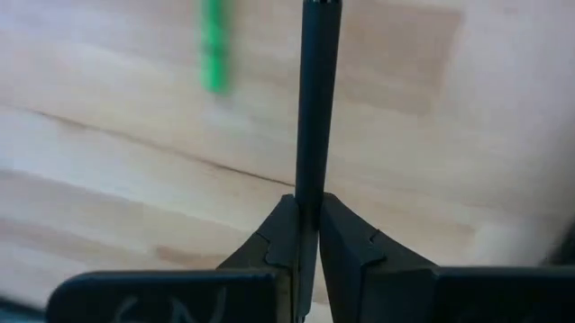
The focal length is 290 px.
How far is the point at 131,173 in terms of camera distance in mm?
178

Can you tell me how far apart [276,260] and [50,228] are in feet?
0.773

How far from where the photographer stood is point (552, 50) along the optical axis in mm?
113

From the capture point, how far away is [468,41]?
0.384ft

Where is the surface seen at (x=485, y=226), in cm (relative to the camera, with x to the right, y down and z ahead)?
(10.1, 3.3, 15.0)

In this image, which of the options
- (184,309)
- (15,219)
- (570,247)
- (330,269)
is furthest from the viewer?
(15,219)

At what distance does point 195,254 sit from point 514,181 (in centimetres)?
18.7

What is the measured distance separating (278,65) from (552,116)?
119 millimetres

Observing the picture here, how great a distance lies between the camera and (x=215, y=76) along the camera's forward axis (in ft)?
0.464

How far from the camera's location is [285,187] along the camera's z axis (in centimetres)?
16.2

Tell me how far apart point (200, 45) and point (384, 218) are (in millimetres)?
128

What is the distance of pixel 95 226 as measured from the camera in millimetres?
205

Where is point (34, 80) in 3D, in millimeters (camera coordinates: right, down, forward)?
(-143, -46, 163)

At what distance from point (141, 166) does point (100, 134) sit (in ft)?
0.098

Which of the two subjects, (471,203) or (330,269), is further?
(471,203)

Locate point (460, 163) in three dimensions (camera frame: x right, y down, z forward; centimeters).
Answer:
(8.2, 0.1, 13.8)

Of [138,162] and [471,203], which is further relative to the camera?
[138,162]

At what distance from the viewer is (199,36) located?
13.6 cm

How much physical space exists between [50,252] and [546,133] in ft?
1.076

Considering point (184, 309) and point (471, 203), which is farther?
point (471, 203)

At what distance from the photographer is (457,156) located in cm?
13.7

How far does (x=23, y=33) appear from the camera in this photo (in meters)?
0.152

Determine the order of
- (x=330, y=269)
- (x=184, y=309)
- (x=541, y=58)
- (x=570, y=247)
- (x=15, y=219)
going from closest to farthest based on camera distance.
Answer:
(x=184, y=309), (x=330, y=269), (x=541, y=58), (x=570, y=247), (x=15, y=219)
